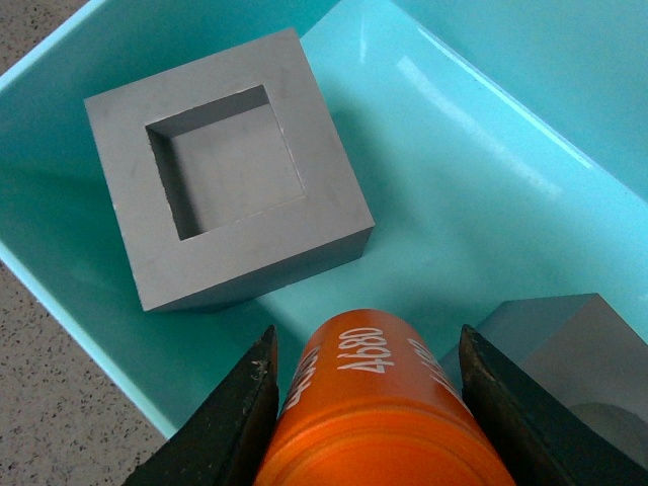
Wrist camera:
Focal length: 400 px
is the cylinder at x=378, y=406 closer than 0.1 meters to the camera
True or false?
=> true
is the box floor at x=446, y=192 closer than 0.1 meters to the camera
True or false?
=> false
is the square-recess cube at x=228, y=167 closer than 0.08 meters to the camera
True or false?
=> false
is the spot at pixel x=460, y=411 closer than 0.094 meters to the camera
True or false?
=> true
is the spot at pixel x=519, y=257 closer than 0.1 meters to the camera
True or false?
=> false
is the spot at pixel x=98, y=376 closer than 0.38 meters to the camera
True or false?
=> true
